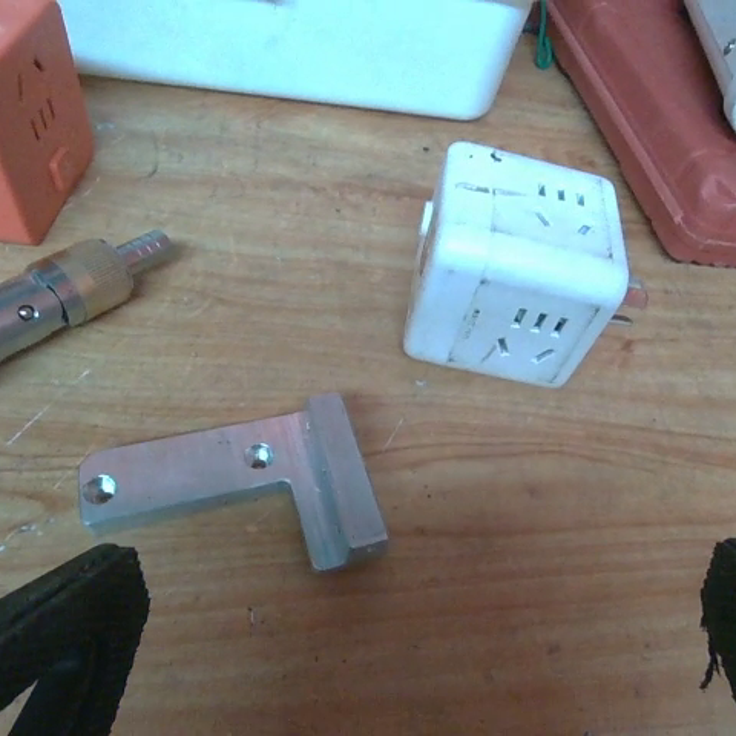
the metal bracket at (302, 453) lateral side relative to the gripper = left
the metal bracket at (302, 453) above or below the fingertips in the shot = above
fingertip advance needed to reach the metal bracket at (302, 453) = 7 cm
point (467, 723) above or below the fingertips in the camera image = below
